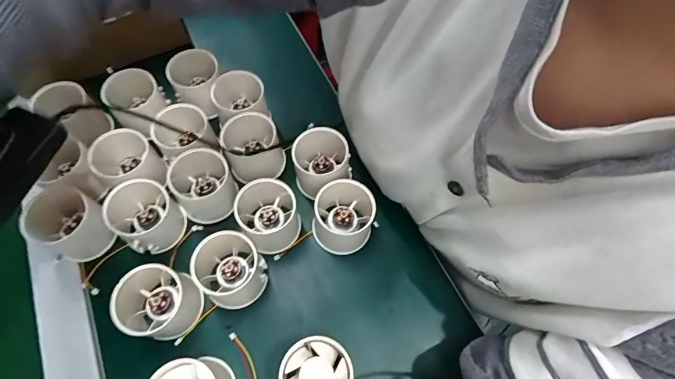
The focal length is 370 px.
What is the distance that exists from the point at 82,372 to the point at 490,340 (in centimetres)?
32.6

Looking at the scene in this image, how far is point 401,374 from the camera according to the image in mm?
307

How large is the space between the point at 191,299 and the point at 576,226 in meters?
0.293

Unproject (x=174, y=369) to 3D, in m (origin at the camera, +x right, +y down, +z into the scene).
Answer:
(-0.118, 0.131, 0.269)

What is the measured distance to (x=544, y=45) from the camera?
0.540ft

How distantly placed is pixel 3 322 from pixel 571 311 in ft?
1.473

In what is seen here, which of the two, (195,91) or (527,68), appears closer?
(527,68)

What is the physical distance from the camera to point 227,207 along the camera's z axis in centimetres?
37.6

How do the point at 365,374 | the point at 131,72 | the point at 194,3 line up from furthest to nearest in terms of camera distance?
the point at 131,72 → the point at 365,374 → the point at 194,3

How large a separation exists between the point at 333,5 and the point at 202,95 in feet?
0.629

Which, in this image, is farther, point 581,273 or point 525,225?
point 525,225

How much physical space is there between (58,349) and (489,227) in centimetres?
35.7

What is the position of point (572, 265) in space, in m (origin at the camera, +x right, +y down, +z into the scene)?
(0.130, 0.043, 0.206)

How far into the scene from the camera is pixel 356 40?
25.0 cm

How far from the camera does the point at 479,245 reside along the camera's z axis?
258mm

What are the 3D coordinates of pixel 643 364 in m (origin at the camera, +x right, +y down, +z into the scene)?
(0.151, 0.087, 0.183)

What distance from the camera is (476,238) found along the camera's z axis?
0.848 feet

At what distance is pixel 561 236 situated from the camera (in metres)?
0.209

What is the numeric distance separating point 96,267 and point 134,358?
0.298 feet

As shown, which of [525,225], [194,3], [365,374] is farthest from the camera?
[365,374]

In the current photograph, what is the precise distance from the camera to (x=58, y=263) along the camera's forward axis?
0.335 m

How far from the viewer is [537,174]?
0.187 metres

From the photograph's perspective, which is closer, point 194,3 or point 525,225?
point 525,225
